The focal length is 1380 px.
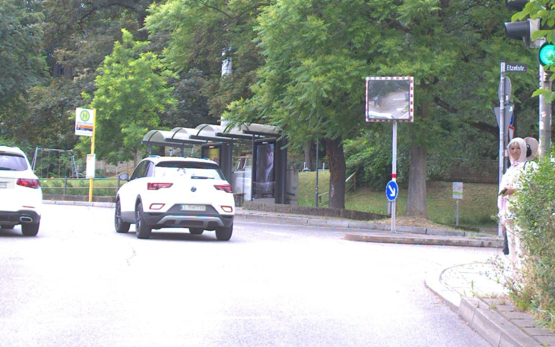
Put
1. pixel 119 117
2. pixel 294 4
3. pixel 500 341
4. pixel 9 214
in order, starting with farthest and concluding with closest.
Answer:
pixel 119 117
pixel 294 4
pixel 9 214
pixel 500 341

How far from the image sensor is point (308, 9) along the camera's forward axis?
32748mm

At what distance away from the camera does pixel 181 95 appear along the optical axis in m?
56.7

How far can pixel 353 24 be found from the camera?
33732mm

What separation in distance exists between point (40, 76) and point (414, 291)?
46300 mm

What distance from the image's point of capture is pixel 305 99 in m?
37.4

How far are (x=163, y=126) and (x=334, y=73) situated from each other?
2487 centimetres

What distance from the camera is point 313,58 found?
114 feet

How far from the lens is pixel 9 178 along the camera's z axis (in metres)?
23.9

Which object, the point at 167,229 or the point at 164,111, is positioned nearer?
the point at 167,229

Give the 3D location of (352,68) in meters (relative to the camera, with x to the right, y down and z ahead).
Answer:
(1.82, -2.53, 33.57)

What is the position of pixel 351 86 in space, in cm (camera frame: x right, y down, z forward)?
(195, -226, 3621)

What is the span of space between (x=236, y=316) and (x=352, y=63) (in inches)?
845

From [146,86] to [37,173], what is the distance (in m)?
31.9

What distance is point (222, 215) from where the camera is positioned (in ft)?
81.8

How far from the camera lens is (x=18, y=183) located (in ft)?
78.4

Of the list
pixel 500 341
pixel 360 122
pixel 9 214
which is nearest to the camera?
pixel 500 341

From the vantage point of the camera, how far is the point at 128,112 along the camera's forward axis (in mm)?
55459

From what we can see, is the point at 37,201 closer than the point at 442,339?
No

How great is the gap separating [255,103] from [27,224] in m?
16.7

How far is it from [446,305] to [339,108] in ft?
77.6

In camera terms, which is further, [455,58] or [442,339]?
[455,58]

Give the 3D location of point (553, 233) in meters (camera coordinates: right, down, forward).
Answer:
(2.15, 0.46, 10.72)
